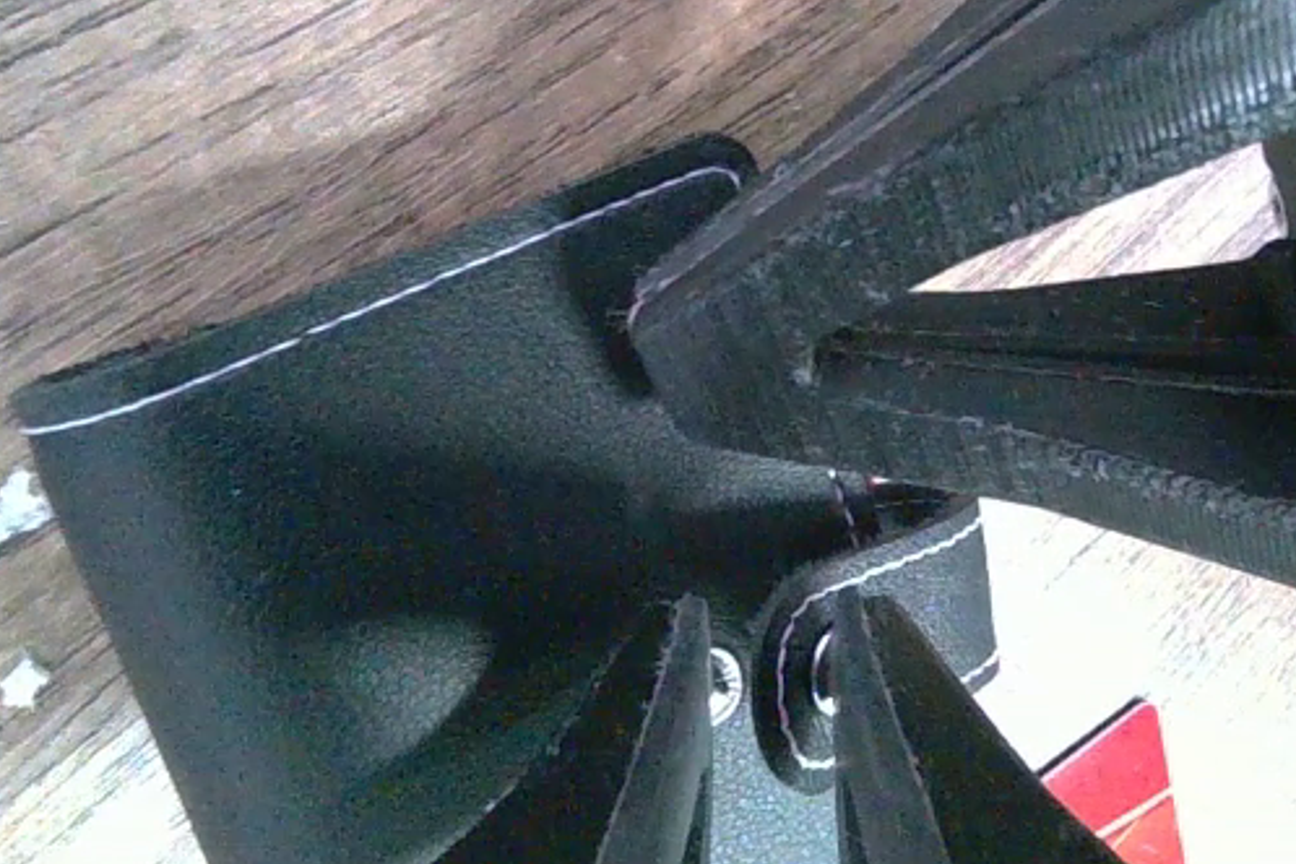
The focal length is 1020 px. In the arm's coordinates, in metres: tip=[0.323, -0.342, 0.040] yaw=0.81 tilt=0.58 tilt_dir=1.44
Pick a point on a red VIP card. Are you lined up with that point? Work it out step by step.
Red VIP card: pixel (1107, 779)
Where the gripper would land: (743, 632)
Error right in the picture ≈ 0.077 m
Error up in the picture ≈ -0.053 m
Picture right, in the arm's axes = (cos(yaw), sin(yaw)) = (cos(0.81), sin(0.81)) = (0.689, 0.724)
Picture up, in the arm's axes = (-sin(yaw), cos(yaw)) = (-0.724, 0.689)
Move = error right * picture right + error up * picture up = 0.077 * (0.689, 0.724) + (-0.053) * (-0.724, 0.689) = (0.091, 0.019) m
Target = tip + move = (0.323, -0.342) + (0.091, 0.019) = (0.414, -0.323) m
Distance to move = sqrt(0.091^2 + 0.019^2) = 0.093 m
Lined up (within 0.02 m)? 0.093 >= 0.02, so no
